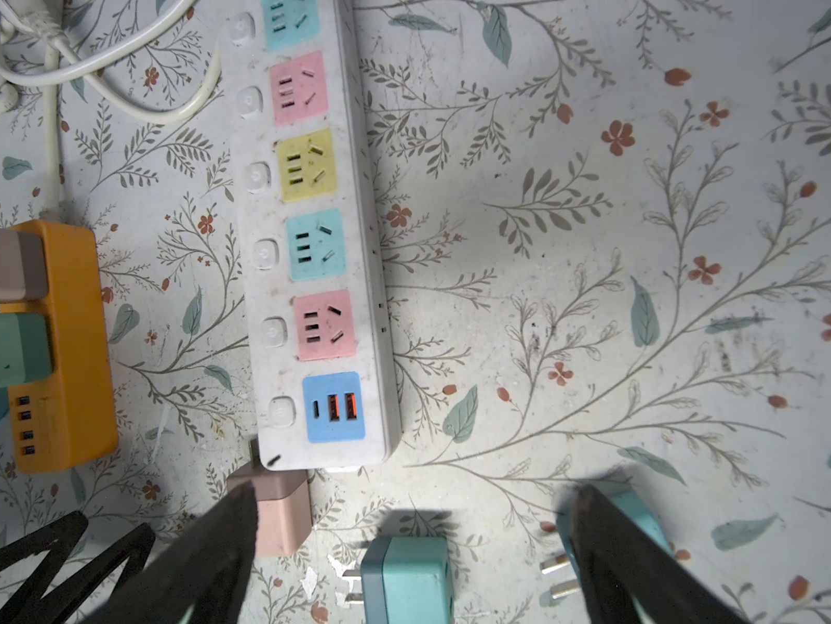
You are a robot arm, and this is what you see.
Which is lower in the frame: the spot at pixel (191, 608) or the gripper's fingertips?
The spot at pixel (191, 608)
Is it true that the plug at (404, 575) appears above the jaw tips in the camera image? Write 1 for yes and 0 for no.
0
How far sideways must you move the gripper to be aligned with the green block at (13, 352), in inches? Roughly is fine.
Left 9in
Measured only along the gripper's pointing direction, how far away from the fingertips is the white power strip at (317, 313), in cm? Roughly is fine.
11cm
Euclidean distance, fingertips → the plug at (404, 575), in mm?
122mm
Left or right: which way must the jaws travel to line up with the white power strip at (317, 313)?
Left
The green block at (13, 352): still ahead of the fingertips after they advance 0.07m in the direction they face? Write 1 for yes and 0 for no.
1
